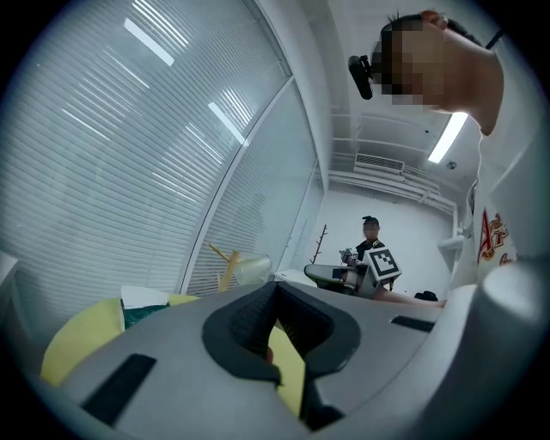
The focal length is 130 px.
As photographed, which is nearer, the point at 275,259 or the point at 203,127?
the point at 203,127

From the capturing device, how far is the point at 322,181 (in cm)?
214.2

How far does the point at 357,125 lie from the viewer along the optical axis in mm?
1714

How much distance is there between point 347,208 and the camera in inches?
95.25

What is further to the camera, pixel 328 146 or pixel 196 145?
pixel 328 146

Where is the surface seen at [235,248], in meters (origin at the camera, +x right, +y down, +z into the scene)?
(-0.250, 0.190, 0.805)

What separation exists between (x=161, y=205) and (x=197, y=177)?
19.2 cm

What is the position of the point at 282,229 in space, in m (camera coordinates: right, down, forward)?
(0.075, 0.106, 1.287)

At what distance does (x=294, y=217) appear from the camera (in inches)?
57.73

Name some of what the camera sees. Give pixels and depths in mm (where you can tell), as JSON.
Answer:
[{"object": "tree", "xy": [229, 271], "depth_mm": 309}, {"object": "cup", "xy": [252, 270]}]

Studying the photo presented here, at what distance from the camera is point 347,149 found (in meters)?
2.30

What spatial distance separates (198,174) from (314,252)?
2311mm

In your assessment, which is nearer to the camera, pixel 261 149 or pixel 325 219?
pixel 261 149

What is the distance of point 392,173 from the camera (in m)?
1.77

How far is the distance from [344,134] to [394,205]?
173.9 centimetres

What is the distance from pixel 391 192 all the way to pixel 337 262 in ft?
5.59

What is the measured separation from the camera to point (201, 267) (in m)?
0.61

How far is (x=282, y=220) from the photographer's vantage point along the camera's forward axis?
1.24 metres
